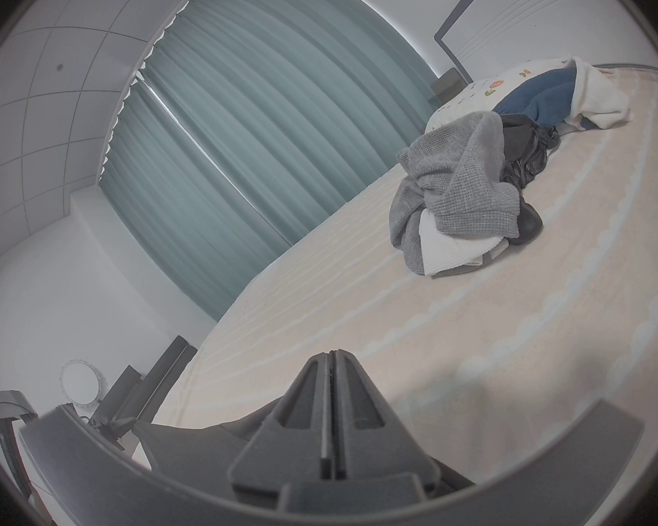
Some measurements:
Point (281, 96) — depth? Its depth is about 1066 millimeters.
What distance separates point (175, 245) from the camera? The camera is 1686 millimeters from point (175, 245).
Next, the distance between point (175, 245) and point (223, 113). It's about 1375 millimeters.
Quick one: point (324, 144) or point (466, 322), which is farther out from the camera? It would be point (324, 144).
